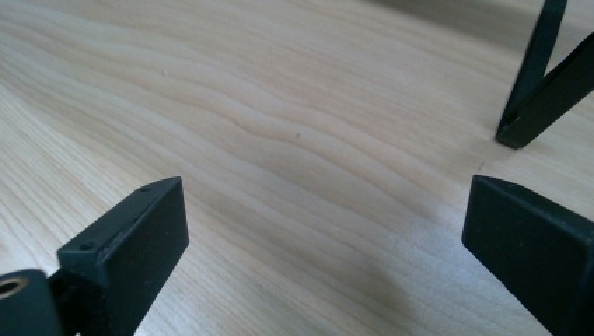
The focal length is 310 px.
Distance (the surface at [108, 49], the surface at [287, 277]) (millimeters): 202
Distance (the surface at [45, 105], the surface at [311, 228]) (millimeters): 190
Distance (the surface at [168, 300], the surface at [350, 258]) (millimeters): 76
measured depth of the surface at [287, 277] (millimeters): 124
nearer of the surface at [168, 300] and the surface at [108, 49]: surface at [168, 300]
the surface at [196, 282] depth (from camera) (millimeters): 125
